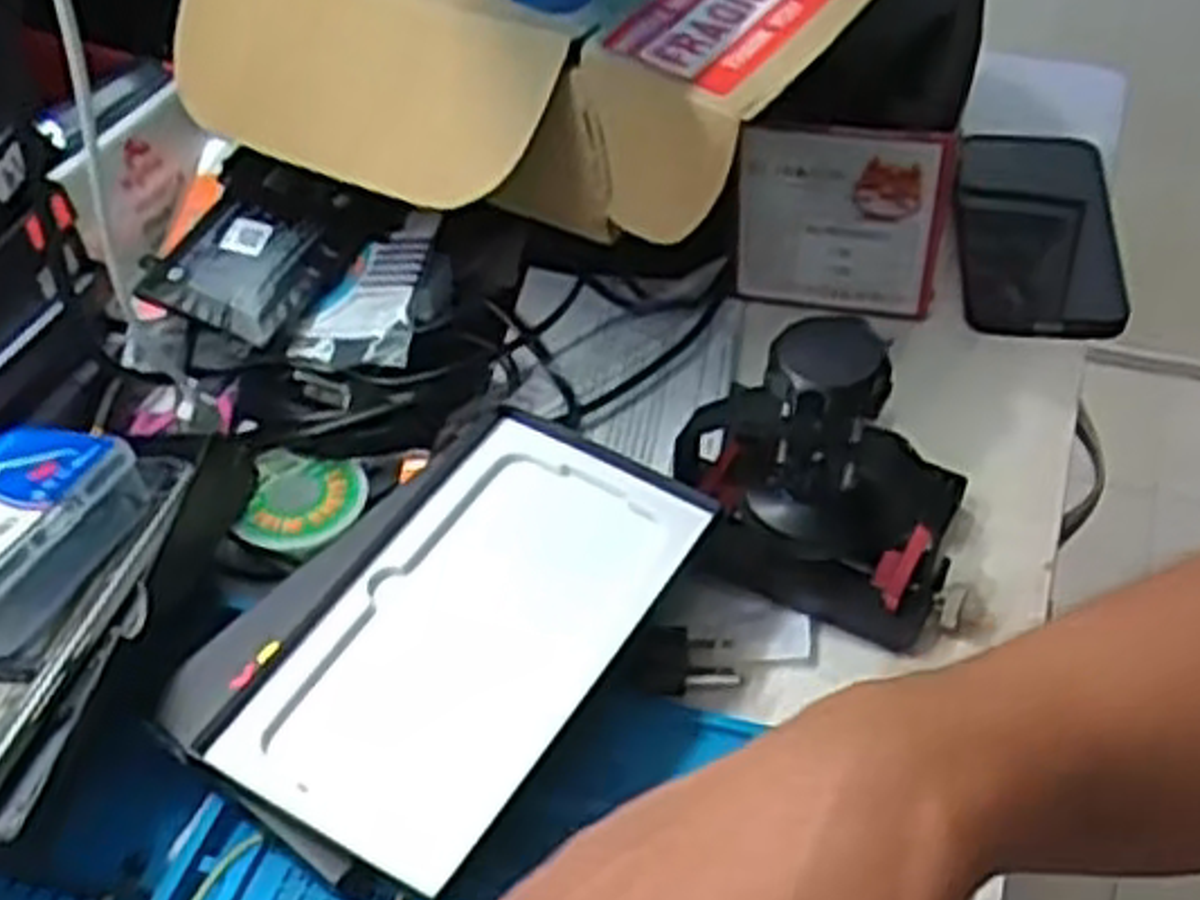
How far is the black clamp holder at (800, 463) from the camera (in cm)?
47.4
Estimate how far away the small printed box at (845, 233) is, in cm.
56.9
